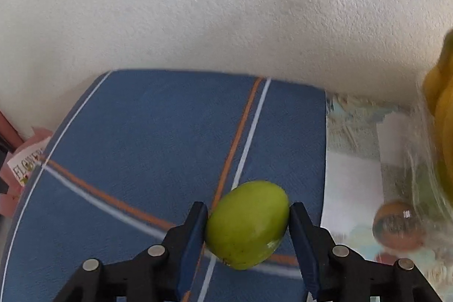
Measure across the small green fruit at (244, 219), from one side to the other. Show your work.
Physical size: about 3.7 cm
Edge pixels: (219, 201), (279, 244)
Size in the image = sqrt((279 - 219)^2 + (244 - 201)^2) = 74 px
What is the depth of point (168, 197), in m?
0.15
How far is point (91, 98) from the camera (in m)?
0.22
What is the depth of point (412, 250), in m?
0.12
